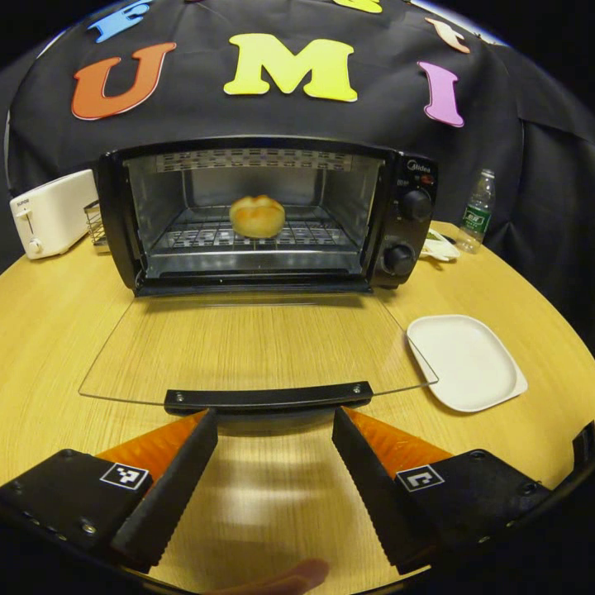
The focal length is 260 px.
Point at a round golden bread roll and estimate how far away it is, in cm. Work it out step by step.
Pixel: (257, 216)
Opposite edges: (229, 217), (286, 217)
Size in pixels = 286 − 229 = 57 px
Physical size ≈ 6.7 cm
Distance from the camera = focal length × physical size ÷ size in pixels = 260 × 6.7 ÷ 57 = 30.6 cm
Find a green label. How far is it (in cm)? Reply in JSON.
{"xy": [478, 211], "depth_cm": 37.4}
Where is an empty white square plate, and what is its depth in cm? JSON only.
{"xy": [466, 362], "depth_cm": 21.1}
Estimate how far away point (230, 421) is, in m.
0.157
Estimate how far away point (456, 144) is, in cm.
49.8
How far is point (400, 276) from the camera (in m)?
0.281
